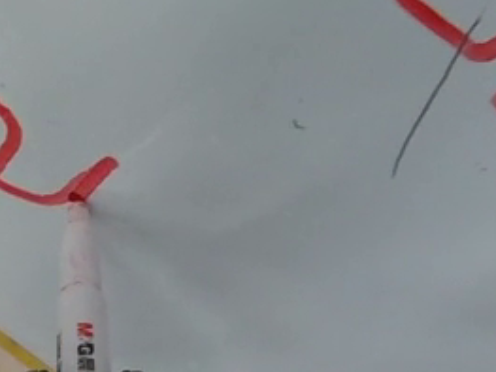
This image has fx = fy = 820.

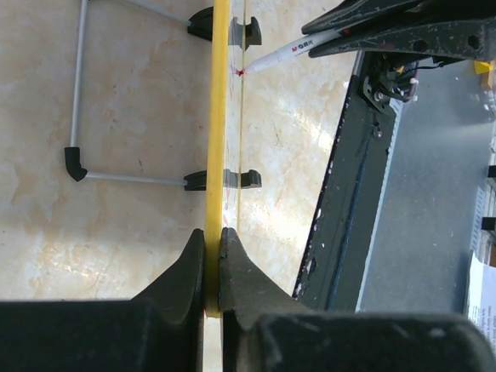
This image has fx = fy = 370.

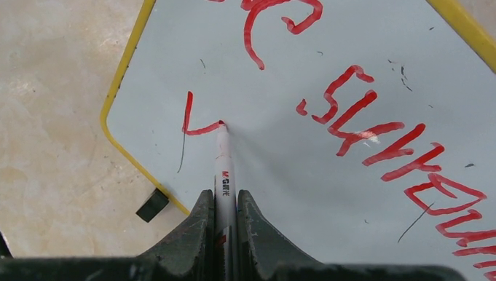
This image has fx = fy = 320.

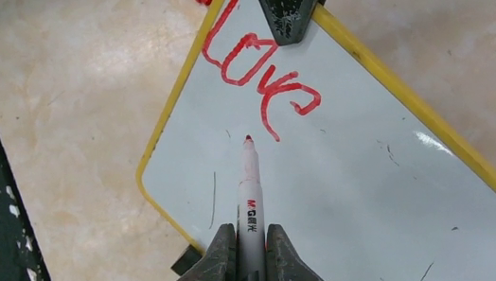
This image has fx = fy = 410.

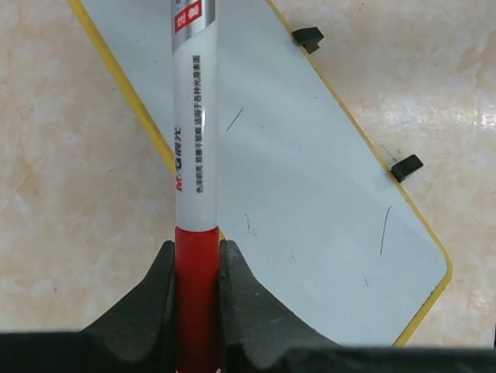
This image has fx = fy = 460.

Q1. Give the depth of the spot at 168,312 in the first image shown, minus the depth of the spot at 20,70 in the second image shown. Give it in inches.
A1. -1.8 in

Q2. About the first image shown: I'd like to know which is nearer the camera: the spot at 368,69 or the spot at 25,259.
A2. the spot at 368,69

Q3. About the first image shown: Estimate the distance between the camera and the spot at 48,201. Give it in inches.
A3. about 7.3 in

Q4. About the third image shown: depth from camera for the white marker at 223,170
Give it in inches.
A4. about 5.9 in

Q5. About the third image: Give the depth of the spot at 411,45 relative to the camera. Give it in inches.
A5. about 5.0 in

